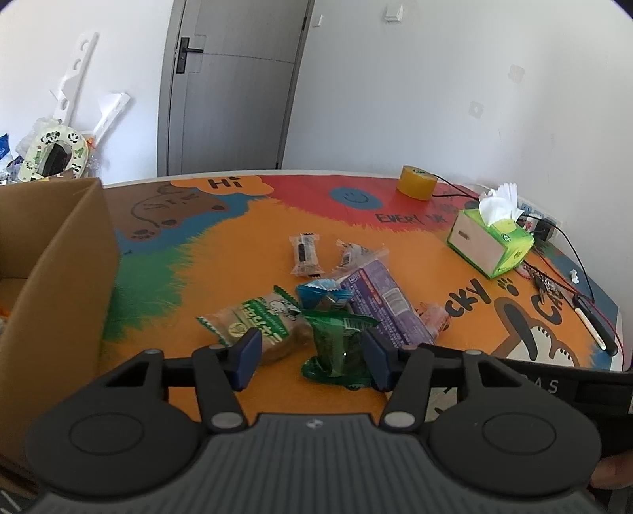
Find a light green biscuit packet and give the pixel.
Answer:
[257,322]

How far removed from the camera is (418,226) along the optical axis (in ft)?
1.475

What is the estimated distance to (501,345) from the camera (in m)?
0.257

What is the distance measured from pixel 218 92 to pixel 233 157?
458mm

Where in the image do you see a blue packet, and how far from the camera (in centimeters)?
[323, 297], 22.1 centimeters

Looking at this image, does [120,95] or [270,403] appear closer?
[270,403]

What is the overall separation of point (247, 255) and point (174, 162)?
167.5 cm

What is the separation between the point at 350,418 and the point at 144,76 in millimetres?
1848

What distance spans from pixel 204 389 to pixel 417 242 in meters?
0.382

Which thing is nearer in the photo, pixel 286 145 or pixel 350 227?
pixel 350 227

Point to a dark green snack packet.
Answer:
(339, 348)

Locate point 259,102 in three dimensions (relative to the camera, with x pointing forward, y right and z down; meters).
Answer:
(1.664, -0.347, -1.038)

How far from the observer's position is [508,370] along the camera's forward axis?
0.076 m

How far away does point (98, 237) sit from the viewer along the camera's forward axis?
0.164 metres

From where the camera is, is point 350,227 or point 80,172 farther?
point 80,172

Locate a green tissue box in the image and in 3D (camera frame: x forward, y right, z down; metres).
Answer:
[491, 243], at (0.346, 0.239, -0.028)

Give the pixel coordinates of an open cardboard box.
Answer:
[59, 277]

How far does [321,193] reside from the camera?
18.80 inches

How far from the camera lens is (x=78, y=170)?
1.077m

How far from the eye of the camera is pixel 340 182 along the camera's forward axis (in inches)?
21.24

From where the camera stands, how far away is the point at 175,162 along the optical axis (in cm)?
163.6

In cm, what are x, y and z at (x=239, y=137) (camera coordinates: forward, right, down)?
(175.5, -48.2, -82.4)

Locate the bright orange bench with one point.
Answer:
(237, 261)
